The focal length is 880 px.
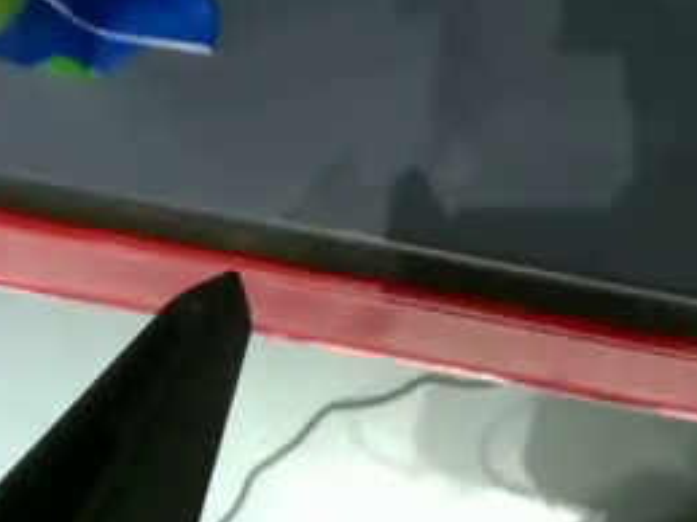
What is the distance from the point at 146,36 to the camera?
213 millimetres

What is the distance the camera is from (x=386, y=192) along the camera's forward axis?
0.684ft

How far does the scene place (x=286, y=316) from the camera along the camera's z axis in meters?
0.22

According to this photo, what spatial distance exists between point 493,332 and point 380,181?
0.144ft

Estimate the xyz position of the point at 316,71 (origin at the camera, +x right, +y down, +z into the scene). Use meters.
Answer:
(-0.007, -0.044, 0.214)

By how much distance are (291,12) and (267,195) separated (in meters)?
0.04

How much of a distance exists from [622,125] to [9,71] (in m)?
0.14

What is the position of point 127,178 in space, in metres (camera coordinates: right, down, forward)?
(-0.051, -0.018, 0.222)

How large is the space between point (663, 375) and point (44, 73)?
16.3 cm

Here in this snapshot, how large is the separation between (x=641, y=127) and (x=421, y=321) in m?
0.07

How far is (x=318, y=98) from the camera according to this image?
0.21 metres

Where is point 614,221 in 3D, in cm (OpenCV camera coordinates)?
(6.1, -0.9, 19.8)

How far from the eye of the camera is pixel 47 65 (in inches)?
8.89

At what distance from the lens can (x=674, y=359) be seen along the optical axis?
194mm

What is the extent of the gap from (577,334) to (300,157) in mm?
77

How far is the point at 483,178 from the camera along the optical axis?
204 millimetres

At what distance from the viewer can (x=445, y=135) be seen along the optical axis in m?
0.21

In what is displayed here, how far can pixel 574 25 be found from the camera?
0.665 ft
